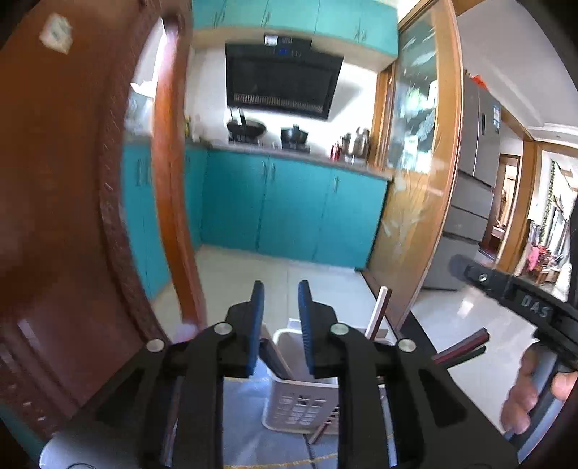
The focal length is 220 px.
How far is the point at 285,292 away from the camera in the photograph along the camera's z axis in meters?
1.476

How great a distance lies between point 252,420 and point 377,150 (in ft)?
8.129

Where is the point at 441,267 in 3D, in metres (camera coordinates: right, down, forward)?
(1.426, 0.301, 1.558)

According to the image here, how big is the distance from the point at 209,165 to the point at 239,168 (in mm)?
246

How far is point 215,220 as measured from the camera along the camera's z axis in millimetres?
1819

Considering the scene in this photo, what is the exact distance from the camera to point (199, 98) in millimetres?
2046

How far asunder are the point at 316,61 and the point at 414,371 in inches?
88.78

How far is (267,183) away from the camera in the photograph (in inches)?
67.97

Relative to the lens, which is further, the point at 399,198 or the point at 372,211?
the point at 372,211

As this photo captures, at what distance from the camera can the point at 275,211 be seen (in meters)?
1.803

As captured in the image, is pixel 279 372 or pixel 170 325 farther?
pixel 170 325

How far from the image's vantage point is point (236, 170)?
1.690m

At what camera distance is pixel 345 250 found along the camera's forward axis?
1894 mm

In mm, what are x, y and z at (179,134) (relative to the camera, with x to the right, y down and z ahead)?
(-116, -116, 223)

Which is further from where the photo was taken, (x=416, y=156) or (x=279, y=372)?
(x=416, y=156)

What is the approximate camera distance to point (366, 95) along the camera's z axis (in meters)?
2.109

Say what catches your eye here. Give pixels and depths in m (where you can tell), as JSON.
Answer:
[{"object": "glass sliding door", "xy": [422, 180]}, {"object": "dark chopstick", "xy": [383, 310]}, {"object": "blue mat", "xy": [242, 415], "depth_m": 0.247}, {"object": "white slotted utensil basket", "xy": [300, 407], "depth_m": 0.187}]

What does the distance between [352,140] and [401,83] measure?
851 millimetres
